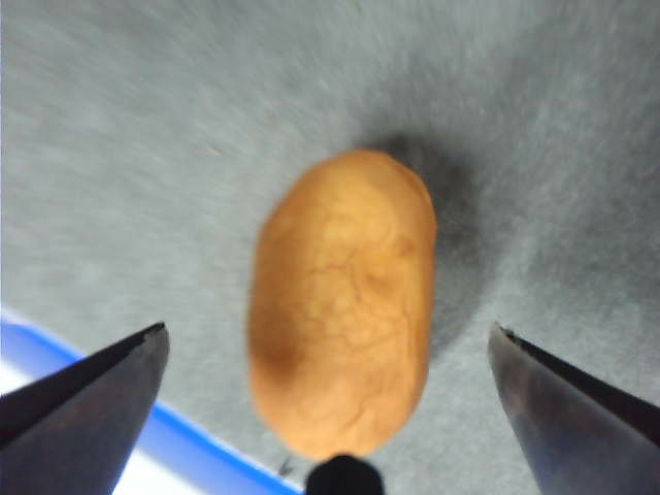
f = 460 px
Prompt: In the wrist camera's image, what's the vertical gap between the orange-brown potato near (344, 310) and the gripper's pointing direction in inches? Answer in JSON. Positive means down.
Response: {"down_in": -0.5}

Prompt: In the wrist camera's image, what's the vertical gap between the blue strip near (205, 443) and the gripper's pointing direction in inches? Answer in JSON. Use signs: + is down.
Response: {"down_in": 3.1}

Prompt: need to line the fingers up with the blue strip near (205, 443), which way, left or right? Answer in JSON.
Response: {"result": "left"}

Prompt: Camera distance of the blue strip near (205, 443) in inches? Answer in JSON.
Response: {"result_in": 7.9}

